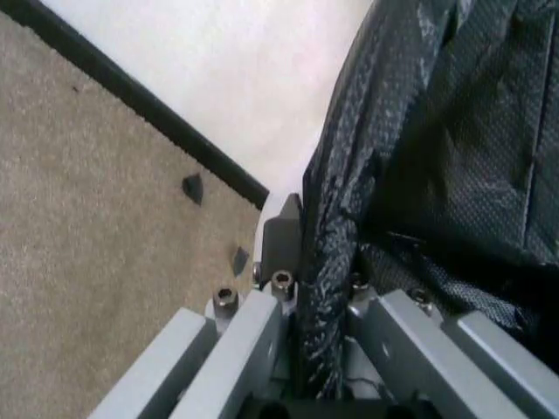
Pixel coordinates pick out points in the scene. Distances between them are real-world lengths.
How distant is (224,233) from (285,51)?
0.973ft

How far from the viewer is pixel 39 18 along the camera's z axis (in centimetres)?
41.0

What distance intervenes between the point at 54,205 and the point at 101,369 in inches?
7.19

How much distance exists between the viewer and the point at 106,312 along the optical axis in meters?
0.40

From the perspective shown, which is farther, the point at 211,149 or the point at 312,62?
the point at 211,149

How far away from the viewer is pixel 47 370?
346mm

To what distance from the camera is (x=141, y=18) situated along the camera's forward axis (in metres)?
0.39

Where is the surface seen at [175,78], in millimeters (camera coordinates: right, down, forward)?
(-162, -158, 450)

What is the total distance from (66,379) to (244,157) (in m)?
0.37

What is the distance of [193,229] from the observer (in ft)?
1.73

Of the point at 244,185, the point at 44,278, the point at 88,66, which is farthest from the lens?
the point at 244,185

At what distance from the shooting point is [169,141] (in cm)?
53.2

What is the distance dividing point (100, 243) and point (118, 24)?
0.24m

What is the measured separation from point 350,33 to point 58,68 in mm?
436

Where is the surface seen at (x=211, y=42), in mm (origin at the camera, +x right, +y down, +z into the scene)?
(-93, -179, 399)

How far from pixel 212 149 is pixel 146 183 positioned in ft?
0.42

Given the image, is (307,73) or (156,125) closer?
(307,73)

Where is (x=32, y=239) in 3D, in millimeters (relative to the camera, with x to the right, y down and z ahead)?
(-320, 28, 365)

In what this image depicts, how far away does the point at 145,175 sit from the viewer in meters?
0.49

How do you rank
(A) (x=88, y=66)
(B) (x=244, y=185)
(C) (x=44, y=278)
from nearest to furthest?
1. (C) (x=44, y=278)
2. (A) (x=88, y=66)
3. (B) (x=244, y=185)

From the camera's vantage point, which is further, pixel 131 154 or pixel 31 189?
pixel 131 154

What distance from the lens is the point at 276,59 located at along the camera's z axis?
400 millimetres

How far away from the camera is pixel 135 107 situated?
1.610 feet
